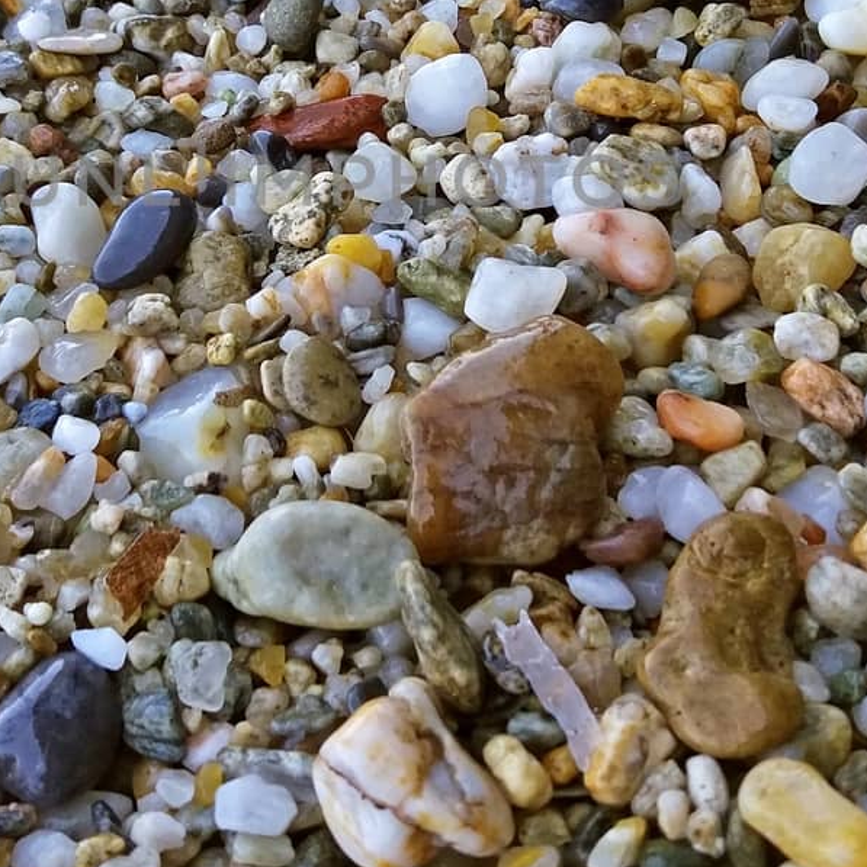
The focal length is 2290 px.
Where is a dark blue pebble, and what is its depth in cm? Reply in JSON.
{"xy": [53, 731], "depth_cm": 22.3}
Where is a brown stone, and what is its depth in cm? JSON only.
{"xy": [513, 446], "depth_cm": 23.1}
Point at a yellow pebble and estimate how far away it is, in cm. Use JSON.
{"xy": [813, 824], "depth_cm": 20.6}
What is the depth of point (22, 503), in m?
0.243
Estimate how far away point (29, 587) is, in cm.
23.5
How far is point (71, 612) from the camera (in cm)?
23.4
